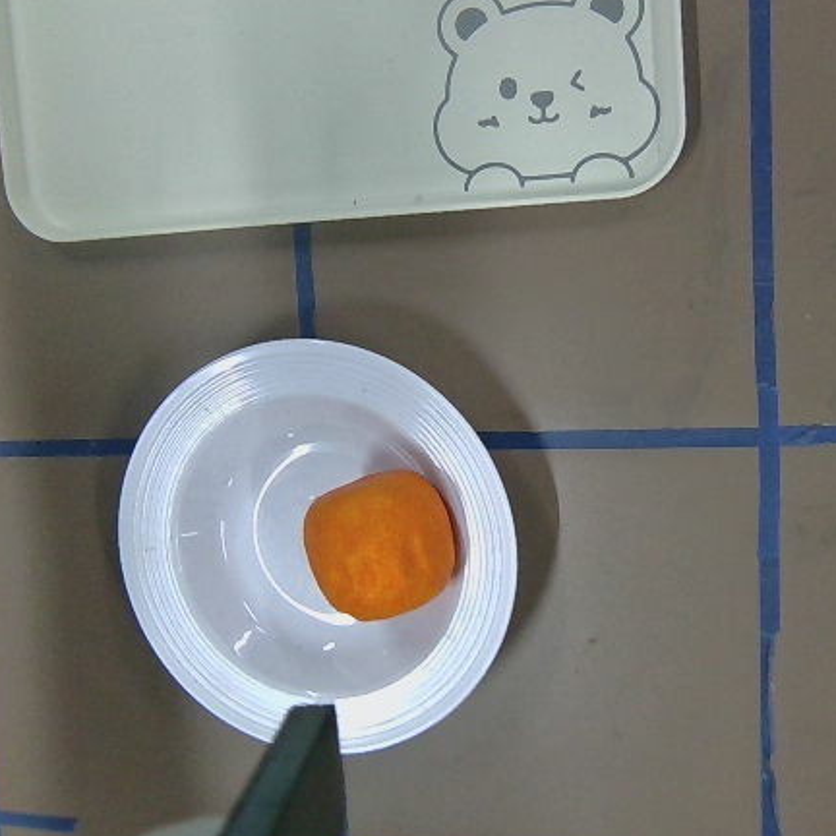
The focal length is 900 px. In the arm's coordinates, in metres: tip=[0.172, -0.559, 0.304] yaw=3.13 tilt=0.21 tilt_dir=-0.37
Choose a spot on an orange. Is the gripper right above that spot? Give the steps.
Orange: pixel (380, 544)
Where the gripper would land: (684, 481)
Gap right in the image ~ -0.139 m
Gap up in the image ~ -0.021 m
Image right, in the arm's axes = (cos(yaw), sin(yaw)) = (cos(3.13), sin(3.13)) = (-1.000, 0.012)
Image up, in the arm's axes = (-sin(yaw), cos(yaw)) = (-0.012, -1.000)
Move = gap right * image right + gap up * image up = -0.139 * (-1.000, 0.012) + (-0.021) * (-0.012, -1.000) = (0.139, 0.019) m
New position = tip + move = (0.172, -0.559) + (0.139, 0.019) = (0.311, -0.540) m
Distance to move = sqrt(0.139**2 + 0.019**2) = 0.140 m
Lined up (within 0.02 m)? 0.140 >= 0.02, so no
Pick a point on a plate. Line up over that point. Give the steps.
Plate: pixel (281, 422)
Where the gripper would land: (684, 481)
Gap right in the image ~ -0.211 m
Gap up in the image ~ 0.034 m
Image right, in the arm's axes = (cos(yaw), sin(yaw)) = (cos(3.13), sin(3.13)) = (-1.000, 0.012)
Image up, in the arm's axes = (-sin(yaw), cos(yaw)) = (-0.012, -1.000)
Move = gap right * image right + gap up * image up = -0.211 * (-1.000, 0.012) + 0.034 * (-0.012, -1.000) = (0.211, -0.037) m
New position = tip + move = (0.172, -0.559) + (0.211, -0.037) = (0.383, -0.596) m
Distance to move = sqrt(0.211**2 + (-0.037)**2) = 0.214 m
Lined up already (within 0.02 m)? 0.214 >= 0.02, so no
